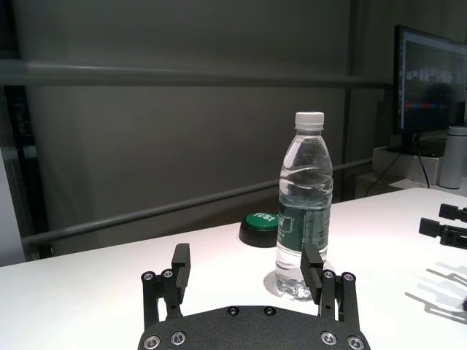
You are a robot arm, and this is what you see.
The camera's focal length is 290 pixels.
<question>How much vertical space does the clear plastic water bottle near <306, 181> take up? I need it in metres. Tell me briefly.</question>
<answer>It stands 0.207 m high.</answer>
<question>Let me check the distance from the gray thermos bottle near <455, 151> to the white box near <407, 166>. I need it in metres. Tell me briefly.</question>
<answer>About 0.182 m, straight-line.</answer>
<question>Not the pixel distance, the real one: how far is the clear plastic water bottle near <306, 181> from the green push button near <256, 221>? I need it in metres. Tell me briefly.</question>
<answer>Straight line: 0.193 m.</answer>
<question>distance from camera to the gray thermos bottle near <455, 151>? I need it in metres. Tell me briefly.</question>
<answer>I'd say 1.018 m.</answer>
